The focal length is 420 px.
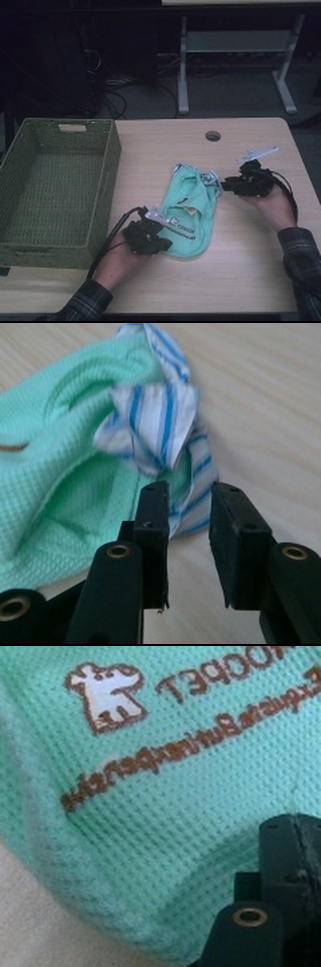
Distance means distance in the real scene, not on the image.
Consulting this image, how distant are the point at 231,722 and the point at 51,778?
0.043 metres

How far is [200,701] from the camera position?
103mm

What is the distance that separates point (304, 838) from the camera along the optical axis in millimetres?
85

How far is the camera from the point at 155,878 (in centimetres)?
9.3

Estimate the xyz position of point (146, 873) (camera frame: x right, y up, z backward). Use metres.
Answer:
(-0.003, -0.015, -0.094)

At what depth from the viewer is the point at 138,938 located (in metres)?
0.087

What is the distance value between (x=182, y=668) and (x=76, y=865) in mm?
53

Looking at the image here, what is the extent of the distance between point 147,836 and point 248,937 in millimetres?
39

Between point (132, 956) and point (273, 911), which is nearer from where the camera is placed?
point (273, 911)

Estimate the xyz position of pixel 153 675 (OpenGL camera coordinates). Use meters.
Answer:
(-0.001, 0.031, -0.105)

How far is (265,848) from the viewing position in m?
0.083

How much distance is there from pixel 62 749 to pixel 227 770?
37 mm

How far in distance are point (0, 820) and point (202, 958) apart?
0.192ft

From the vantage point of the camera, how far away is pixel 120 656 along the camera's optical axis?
4.22 inches

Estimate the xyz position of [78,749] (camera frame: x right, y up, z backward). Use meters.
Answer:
(-0.017, 0.013, -0.100)

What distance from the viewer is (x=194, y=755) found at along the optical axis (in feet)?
0.326

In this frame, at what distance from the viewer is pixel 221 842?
0.094 meters

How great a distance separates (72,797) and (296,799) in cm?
5.0

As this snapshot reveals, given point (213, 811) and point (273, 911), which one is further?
point (213, 811)

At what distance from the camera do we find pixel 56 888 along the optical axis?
9.5 centimetres
